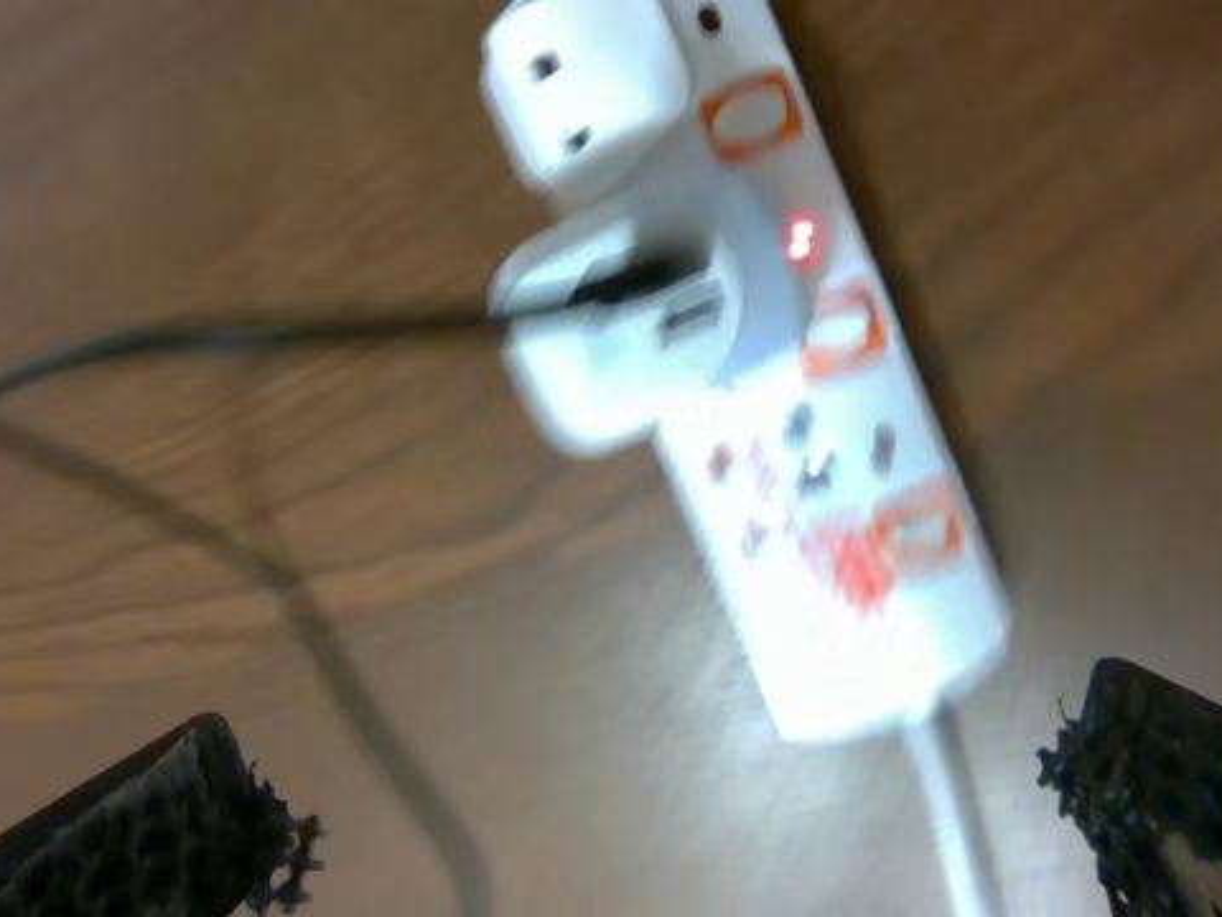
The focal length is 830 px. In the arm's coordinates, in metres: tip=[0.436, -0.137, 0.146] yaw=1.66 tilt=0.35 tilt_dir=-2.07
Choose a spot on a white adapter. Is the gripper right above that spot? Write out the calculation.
White adapter: at (584, 75)
Where the gripper would land: (780, 481)
Gap right in the image ≈ -0.050 m
Gap up in the image ≈ 0.099 m
Image right, in the arm's axes = (cos(yaw), sin(yaw)) = (cos(1.66), sin(1.66)) = (-0.089, 0.996)
Image up, in the arm's axes = (-sin(yaw), cos(yaw)) = (-0.996, -0.089)
Move = gap right × image right + gap up × image up = -0.050 × (-0.089, 0.996) + 0.099 × (-0.996, -0.089) = (-0.094, -0.059) m
New position = tip + move = (0.436, -0.137) + (-0.094, -0.059) = (0.342, -0.196) m
Length of the move = √((-0.094)² + (-0.059)²) = 0.111 m
Lined up (within 0.02 m)? 0.111 ≥ 0.02, so no
